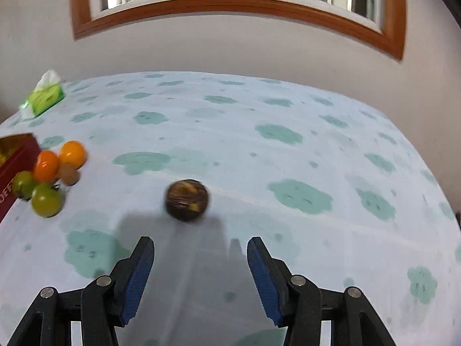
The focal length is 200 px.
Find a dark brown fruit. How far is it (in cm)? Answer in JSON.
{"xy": [187, 197], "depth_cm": 16.1}
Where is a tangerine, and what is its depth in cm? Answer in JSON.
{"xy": [47, 164], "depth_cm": 18.8}
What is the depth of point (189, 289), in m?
0.128
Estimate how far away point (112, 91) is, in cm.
45.6
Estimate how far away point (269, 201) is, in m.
0.183
